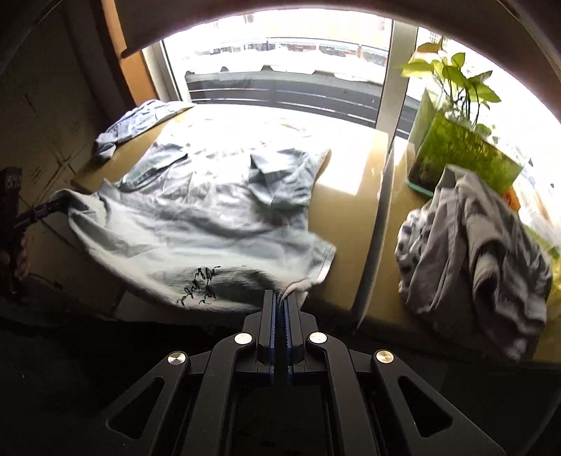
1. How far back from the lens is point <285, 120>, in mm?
417 millimetres
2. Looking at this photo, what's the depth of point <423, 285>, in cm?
17.1 centimetres
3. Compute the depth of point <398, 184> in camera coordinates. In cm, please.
31.2 centimetres
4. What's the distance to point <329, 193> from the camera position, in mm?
308 millimetres
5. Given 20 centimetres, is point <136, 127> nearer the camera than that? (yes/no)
No
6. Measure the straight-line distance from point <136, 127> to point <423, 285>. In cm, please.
74.9 centimetres
